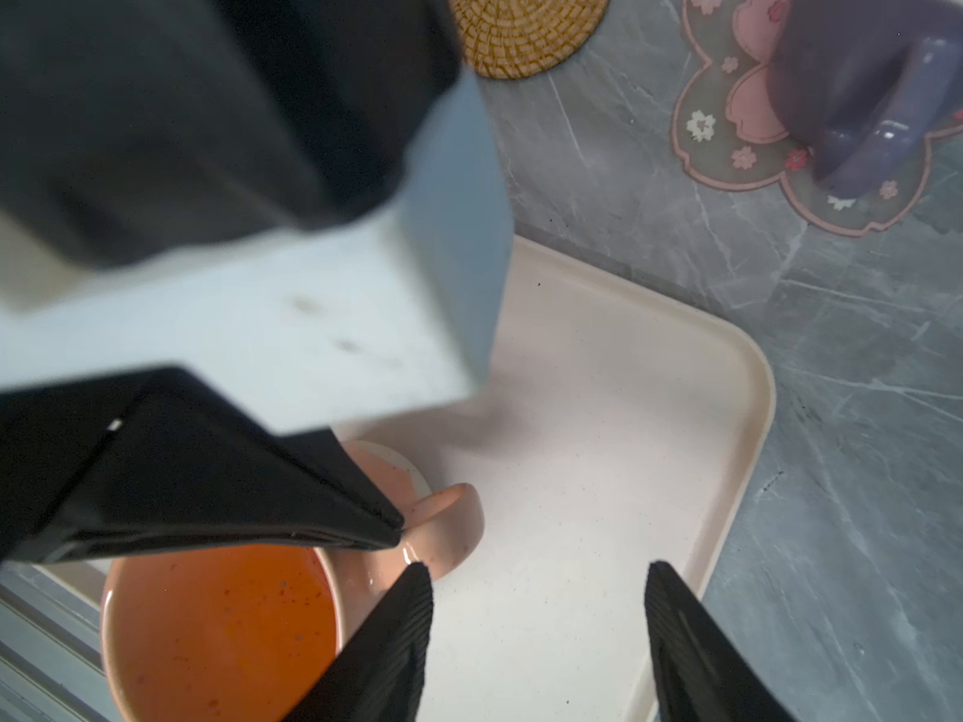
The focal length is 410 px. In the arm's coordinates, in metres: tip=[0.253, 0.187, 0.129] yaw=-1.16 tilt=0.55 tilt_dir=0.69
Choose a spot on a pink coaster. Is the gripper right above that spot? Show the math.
Pink coaster: pixel (735, 147)
Spot straight below the gripper: (570, 470)
Offset right in the picture ≈ 0.083 m
Offset up in the picture ≈ 0.151 m
Picture right, in the arm's axes = (cos(yaw), sin(yaw)) = (cos(-1.16), sin(-1.16)) = (0.399, -0.917)
Picture up, in the arm's axes = (-sin(yaw), cos(yaw)) = (0.917, 0.399)
Move = offset right × picture right + offset up × picture up = 0.083 × (0.399, -0.917) + 0.151 × (0.917, 0.399) = (0.172, -0.016) m
Goal = tip + move = (0.253, 0.187) + (0.172, -0.016) = (0.425, 0.171) m
Length of the move = √(0.172² + (-0.016)²) = 0.173 m
Lined up (within 0.02 m)? 0.173 ≥ 0.02, so no
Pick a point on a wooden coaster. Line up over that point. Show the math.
Wooden coaster: pixel (521, 34)
Spot straight below the gripper: (570, 470)
Offset right in the picture ≈ -0.025 m
Offset up in the picture ≈ 0.216 m
Picture right, in the arm's axes = (cos(yaw), sin(yaw)) = (cos(-1.16), sin(-1.16)) = (0.399, -0.917)
Picture up, in the arm's axes = (-sin(yaw), cos(yaw)) = (0.917, 0.399)
Move = offset right × picture right + offset up × picture up = -0.025 × (0.399, -0.917) + 0.216 × (0.917, 0.399) = (0.188, 0.109) m
Goal = tip + move = (0.253, 0.187) + (0.188, 0.109) = (0.441, 0.296) m
Length of the move = √(0.188² + 0.109²) = 0.217 m
Lined up before moving (within 0.02 m)? 0.217 ≥ 0.02, so no
